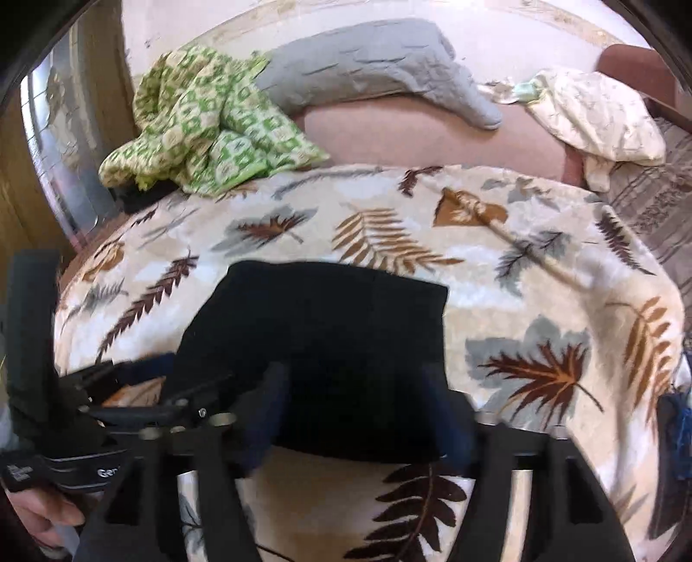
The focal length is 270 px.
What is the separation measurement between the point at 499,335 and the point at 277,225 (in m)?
0.325

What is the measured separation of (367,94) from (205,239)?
446mm

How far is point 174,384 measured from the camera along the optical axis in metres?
0.152

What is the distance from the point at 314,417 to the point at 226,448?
0.287 ft

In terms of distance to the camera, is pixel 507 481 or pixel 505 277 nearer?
pixel 507 481

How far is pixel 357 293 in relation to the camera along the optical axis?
7.42 inches

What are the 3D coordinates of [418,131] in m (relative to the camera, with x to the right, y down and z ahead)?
(0.140, -0.359, 0.481)

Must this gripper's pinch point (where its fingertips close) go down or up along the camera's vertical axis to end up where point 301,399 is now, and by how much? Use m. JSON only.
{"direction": "down", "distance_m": 0.025}

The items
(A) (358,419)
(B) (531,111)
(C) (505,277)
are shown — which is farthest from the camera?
(B) (531,111)

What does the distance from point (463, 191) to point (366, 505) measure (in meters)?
0.447

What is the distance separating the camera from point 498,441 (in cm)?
6.3

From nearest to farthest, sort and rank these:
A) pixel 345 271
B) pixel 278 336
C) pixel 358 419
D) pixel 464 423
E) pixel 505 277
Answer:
1. pixel 464 423
2. pixel 358 419
3. pixel 278 336
4. pixel 345 271
5. pixel 505 277

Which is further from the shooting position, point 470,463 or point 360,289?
point 360,289

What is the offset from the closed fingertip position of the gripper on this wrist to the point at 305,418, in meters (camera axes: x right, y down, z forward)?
(-0.029, 0.035, 0.016)

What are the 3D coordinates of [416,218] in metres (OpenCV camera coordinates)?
(0.089, -0.111, 0.355)

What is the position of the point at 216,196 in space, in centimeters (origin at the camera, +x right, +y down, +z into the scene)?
(-28.8, -21.4, 47.8)

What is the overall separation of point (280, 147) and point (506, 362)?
1.777 ft

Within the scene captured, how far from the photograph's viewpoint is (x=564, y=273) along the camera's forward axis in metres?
0.237

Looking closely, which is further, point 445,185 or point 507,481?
point 445,185

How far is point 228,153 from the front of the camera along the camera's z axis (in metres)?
0.451

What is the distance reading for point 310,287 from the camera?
0.195 meters

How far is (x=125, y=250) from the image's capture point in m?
0.395

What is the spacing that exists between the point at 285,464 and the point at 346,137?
61.0 cm

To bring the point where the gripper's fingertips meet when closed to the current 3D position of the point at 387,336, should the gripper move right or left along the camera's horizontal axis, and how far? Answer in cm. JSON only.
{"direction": "right", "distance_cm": 2.2}

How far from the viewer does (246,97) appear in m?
0.467

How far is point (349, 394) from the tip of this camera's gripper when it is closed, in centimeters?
3.0

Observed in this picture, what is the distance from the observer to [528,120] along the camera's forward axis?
0.395 meters
